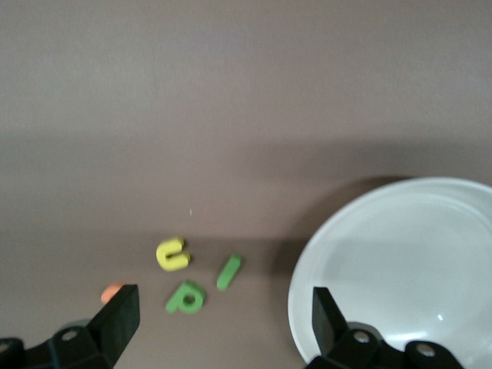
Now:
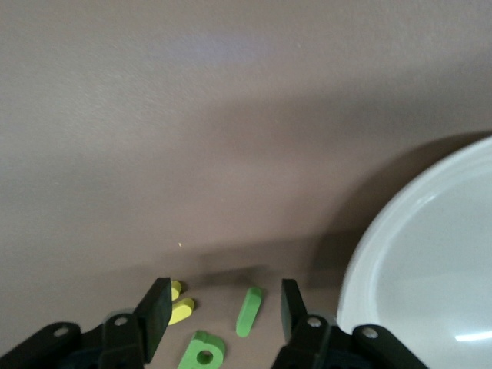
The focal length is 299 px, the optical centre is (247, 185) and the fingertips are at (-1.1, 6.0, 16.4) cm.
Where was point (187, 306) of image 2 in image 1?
[185, 257]
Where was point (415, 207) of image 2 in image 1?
[350, 223]
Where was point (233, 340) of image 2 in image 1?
[212, 291]
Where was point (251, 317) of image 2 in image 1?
[230, 277]
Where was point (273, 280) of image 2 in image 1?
[250, 252]
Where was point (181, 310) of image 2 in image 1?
[180, 259]
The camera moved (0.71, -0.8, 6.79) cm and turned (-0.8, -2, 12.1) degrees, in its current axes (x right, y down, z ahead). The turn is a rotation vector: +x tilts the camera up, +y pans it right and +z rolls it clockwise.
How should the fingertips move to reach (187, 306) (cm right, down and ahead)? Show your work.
Same point in image 1: (185, 257)
Lens distortion: small
Corrected for the turn = (185, 257) rotated by (0.8, 2, -12.1) degrees = (212, 262)
Shift in y = 262 - 306 = -44 px
Pixels from centre = 262 - 185 = 77 px
Depth = (focal length * move down - pixels from centre * move ahead) / shift = (299 * (-0.8) - 77 * 6.79) / (-44) = (-239.2 - 522.83) / (-44) = -762.03 / (-44) = 17.3 cm
Right of the camera = (x - centre x) * depth / focal length = (187 - 247) * 17.3 / 299 = -3.5 cm
Down from the camera = (y - centre y) * depth / focal length = (306 - 185) * 17.3 / 299 = 7.0 cm
From the fingertips = (right, down, depth) - fingertips = (-3.5, 7.0, 17.3) - (-1.1, 6.0, 16.4) = (-2.4, 1.0, 0.9) cm
Between the fingers? maybe
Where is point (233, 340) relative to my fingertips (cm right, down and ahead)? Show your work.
Same point in image 1: (212, 291)
Lens distortion: small
Corrected for the turn = (212, 291) rotated by (0.8, 2, -12.1) degrees = (245, 290)
Shift in y = 290 - 340 = -50 px
Pixels from centre = 290 - 185 = 105 px
Depth = (focal length * move down - pixels from centre * move ahead) / shift = (299 * (-0.8) - 105 * 6.79) / (-50) = (-239.2 - 712.95) / (-50) = -952.15 / (-50) = 19.0 cm
Right of the camera = (x - centre x) * depth / focal length = (233 - 247) * 19.0 / 299 = -0.9 cm
Down from the camera = (y - centre y) * depth / focal length = (340 - 185) * 19.0 / 299 = 9.8 cm
From the fingertips = (right, down, depth) - fingertips = (-0.9, 9.8, 19.0) - (-1.1, 6.0, 16.4) = (0.2, 3.8, 2.6) cm
Between the fingers? no
